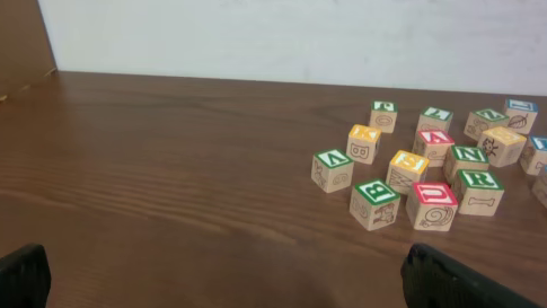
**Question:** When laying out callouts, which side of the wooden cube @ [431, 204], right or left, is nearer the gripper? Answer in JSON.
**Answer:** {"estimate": "left"}

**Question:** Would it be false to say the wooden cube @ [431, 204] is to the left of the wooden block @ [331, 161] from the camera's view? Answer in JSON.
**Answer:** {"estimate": "yes"}

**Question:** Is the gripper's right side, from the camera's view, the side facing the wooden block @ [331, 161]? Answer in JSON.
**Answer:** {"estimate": "yes"}

